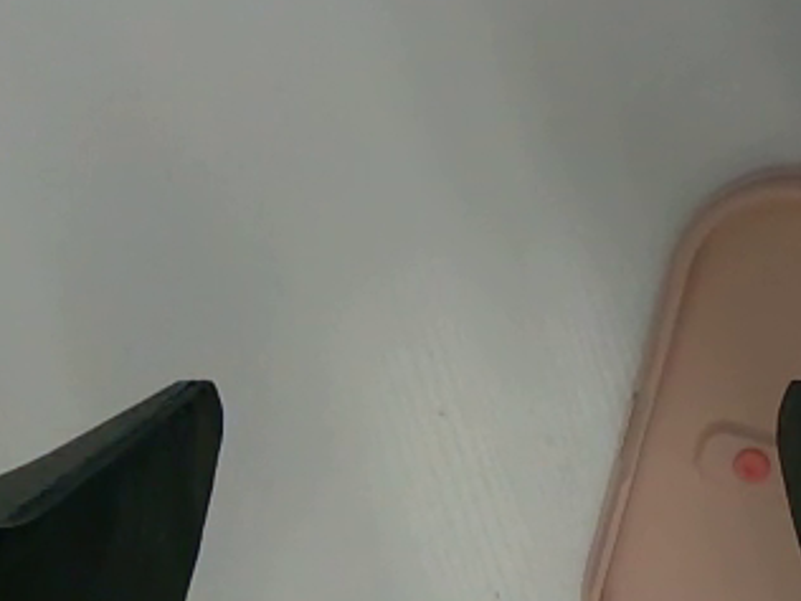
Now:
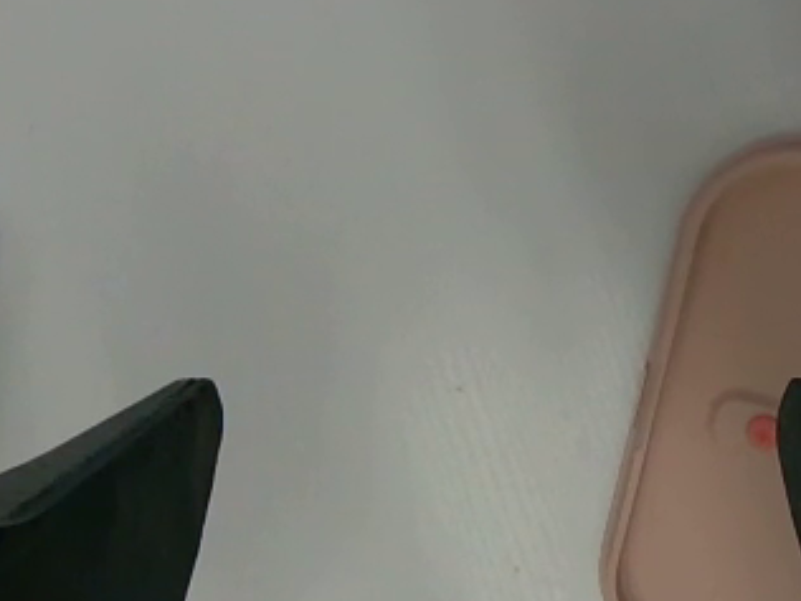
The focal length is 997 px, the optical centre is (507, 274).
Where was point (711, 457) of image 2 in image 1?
[697, 489]
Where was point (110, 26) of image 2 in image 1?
[70, 28]
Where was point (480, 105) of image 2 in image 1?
[466, 125]
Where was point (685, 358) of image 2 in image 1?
[674, 389]
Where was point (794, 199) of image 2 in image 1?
[788, 232]
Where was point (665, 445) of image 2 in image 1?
[651, 475]
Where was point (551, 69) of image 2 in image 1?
[541, 92]
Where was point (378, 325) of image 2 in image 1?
[357, 349]
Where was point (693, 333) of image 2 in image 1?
[682, 364]
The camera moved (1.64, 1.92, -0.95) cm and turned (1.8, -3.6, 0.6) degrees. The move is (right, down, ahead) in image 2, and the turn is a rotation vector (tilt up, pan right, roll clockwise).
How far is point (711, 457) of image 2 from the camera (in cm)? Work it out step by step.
In image 1: (697, 489)
Lens distortion: small
Without the rotation = (697, 489) rotated by (-1.8, 3.6, -0.6) degrees = (767, 523)
Disparity in y = 523 − 457 = 66 px
Pixels from centre = 523 − 274 = 249 px
Depth = (focal length × move down − pixels from centre × move ahead) / disparity = (997 × 1.92 − 249 × (-0.95)) / 66 = (1914.24 − (-236.55)) / 66 = 2150.79 / 66 = 32.6 cm
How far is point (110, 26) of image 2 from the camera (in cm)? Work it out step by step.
In image 1: (70, 28)
Lens distortion: small
Without the rotation = (70, 28) rotated by (-1.8, 3.6, -0.6) degrees = (143, 71)
Disparity in y = 71 − 26 = 45 px
Pixels from centre = 71 − 274 = -203 px
Depth = (focal length × move down − pixels from centre × move ahead) / disparity = (997 × 1.92 − (-203) × (-0.95)) / 45 = (1914.24 − 192.85) / 45 = 1721.39 / 45 = 38.3 cm
